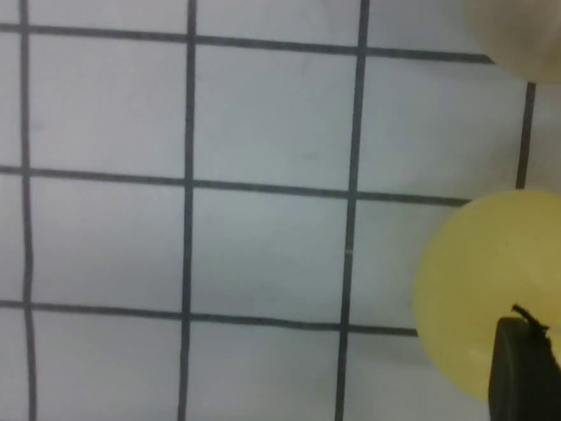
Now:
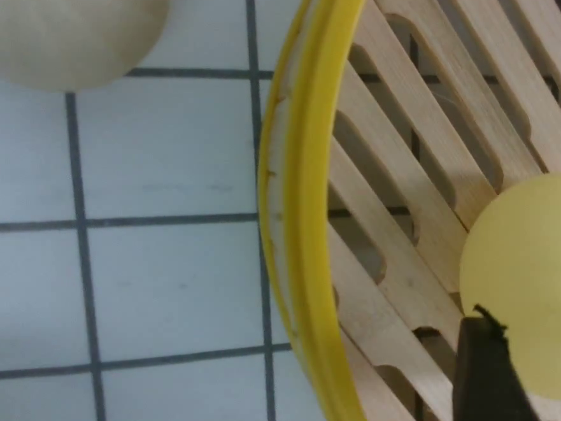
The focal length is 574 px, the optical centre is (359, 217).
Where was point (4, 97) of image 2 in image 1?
[480, 88]
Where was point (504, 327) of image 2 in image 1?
on the gripper
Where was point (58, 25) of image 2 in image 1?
out of view
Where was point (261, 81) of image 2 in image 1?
out of view
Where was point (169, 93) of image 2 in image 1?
out of view
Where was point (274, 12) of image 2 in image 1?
out of view
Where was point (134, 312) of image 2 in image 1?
hidden
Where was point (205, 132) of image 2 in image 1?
out of view
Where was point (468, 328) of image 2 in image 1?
on the gripper
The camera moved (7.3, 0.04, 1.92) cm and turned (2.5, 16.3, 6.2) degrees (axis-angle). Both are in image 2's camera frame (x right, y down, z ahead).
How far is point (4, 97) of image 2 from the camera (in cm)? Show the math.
Match in image 1: (480, 88)
Lens distortion: small
With the camera's turn undone = (480, 88) rotated by (-2.5, -16.3, -6.2) degrees = (302, 113)
Parallax in x = 302 − 4 = 298 px
Pixels from centre = 302 − 359 = -57 px
Depth = (focal length × move right − pixels from centre × move ahead) ÷ parallax = (574 × 7.3 − (-57) × 1.92) ÷ 298 = (4190.2 − (-109.44)) ÷ 298 = 4299.64 ÷ 298 = 14.4 cm
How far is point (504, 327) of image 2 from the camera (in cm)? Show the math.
Match in image 1: it moves with the camera, so can't triangulate
Depth by eye ≈ 12.9 cm
